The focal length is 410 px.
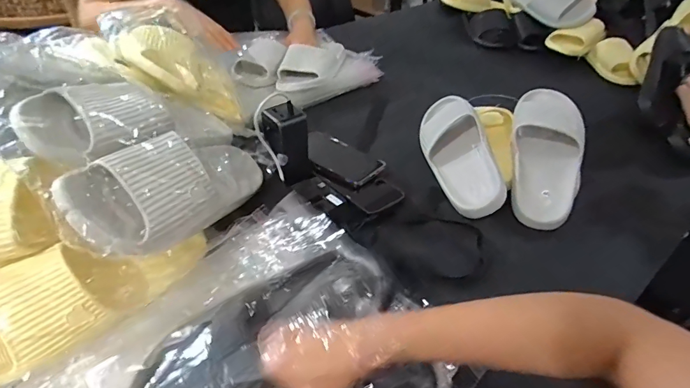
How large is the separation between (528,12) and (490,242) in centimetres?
90.2

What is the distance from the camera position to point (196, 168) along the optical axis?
45.2 cm

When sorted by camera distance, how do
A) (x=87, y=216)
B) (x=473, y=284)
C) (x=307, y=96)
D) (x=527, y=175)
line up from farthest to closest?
1. (x=307, y=96)
2. (x=527, y=175)
3. (x=473, y=284)
4. (x=87, y=216)

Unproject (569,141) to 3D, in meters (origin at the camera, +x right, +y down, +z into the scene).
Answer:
(0.356, -0.083, 0.650)

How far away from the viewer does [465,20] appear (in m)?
1.333

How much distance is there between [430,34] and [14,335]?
1473 mm

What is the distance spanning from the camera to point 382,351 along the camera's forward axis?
1.004 ft

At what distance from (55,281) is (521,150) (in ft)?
2.135

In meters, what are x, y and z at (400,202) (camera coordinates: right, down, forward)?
(0.081, 0.013, 0.597)

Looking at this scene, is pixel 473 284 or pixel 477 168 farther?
pixel 477 168

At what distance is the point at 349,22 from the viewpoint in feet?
6.236

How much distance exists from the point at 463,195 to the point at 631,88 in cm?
70.8

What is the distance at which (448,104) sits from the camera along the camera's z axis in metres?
0.755

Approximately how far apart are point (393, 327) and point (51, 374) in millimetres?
318

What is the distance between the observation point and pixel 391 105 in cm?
87.8

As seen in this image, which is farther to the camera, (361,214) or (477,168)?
(477,168)

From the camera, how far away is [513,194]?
0.635m

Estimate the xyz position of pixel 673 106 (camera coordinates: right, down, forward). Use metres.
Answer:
(0.633, -0.169, 0.790)

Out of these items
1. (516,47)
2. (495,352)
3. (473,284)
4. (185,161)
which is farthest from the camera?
(516,47)

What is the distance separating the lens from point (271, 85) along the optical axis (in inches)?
35.08

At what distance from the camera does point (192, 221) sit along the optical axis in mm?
444

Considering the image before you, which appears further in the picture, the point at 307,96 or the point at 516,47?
the point at 516,47

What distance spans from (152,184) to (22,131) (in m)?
0.130
